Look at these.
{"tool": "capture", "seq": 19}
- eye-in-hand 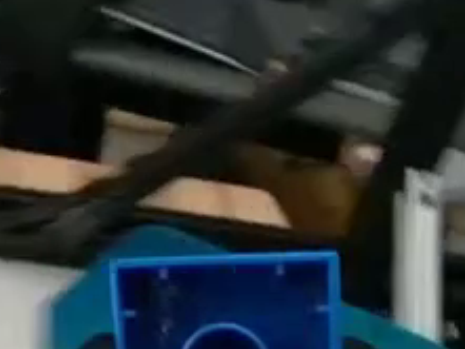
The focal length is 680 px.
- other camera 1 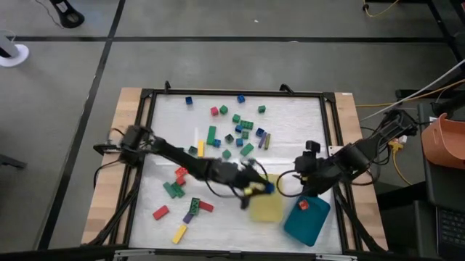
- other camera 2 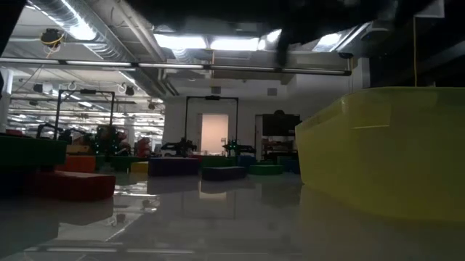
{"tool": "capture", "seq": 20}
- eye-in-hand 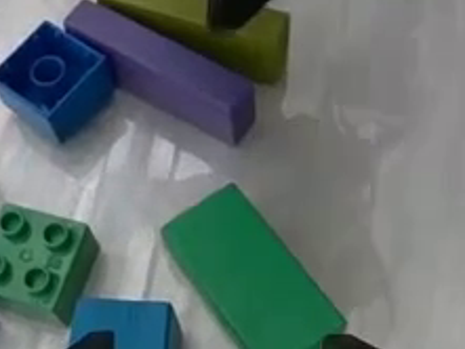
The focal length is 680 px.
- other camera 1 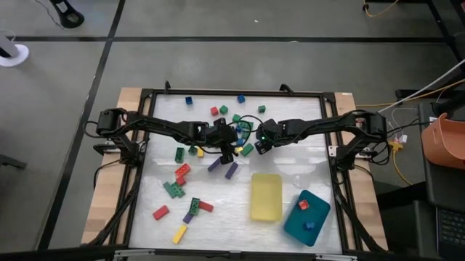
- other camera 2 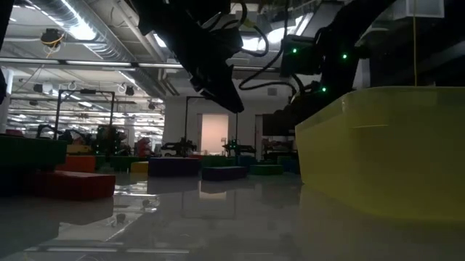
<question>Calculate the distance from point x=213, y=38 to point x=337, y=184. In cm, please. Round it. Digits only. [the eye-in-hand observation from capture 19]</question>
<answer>22</answer>
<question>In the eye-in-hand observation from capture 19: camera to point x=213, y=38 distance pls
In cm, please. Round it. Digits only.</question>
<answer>82</answer>
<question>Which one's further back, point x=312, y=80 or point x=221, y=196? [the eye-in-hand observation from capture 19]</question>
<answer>point x=221, y=196</answer>
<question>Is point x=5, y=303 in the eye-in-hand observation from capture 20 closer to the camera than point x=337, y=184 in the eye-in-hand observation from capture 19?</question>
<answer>Yep.</answer>
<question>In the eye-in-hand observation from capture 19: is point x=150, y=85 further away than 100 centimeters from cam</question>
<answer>Nope.</answer>
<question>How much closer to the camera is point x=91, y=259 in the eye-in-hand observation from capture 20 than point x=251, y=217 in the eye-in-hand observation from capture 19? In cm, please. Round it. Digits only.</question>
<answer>36</answer>
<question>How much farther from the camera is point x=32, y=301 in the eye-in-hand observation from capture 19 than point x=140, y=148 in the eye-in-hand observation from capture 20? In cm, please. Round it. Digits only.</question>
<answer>14</answer>
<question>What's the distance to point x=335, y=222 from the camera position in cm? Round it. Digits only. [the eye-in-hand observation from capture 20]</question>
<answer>24</answer>
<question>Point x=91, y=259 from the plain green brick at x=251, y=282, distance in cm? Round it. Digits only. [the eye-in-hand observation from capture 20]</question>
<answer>6</answer>
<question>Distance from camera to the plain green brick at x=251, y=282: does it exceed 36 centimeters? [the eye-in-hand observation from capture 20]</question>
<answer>Nope.</answer>
